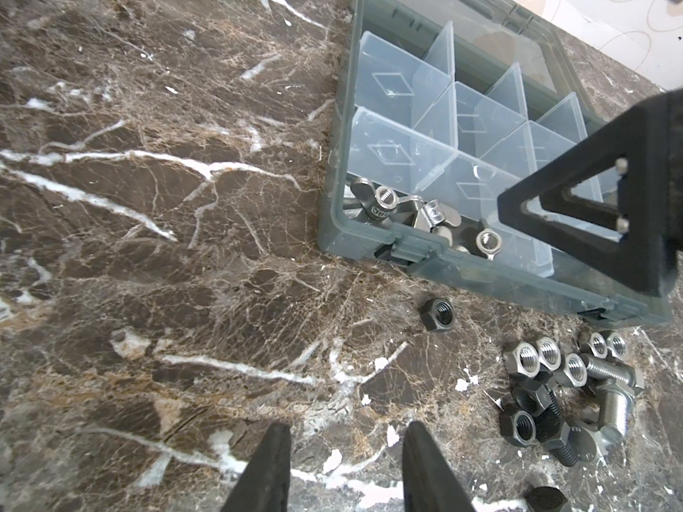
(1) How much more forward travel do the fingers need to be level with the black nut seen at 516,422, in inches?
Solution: The black nut seen at 516,422 is 3.7in ahead.
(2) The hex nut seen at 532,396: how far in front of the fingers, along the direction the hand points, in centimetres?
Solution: 10.0cm along the approach axis.
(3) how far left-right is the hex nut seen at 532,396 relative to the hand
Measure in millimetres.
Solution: Probably 131mm to the right.
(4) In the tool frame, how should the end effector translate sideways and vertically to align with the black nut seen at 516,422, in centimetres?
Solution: You'd move 12.2cm to the right and 11.3cm down.
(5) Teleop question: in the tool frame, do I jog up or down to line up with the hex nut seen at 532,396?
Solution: It's down in the gripper's frame.
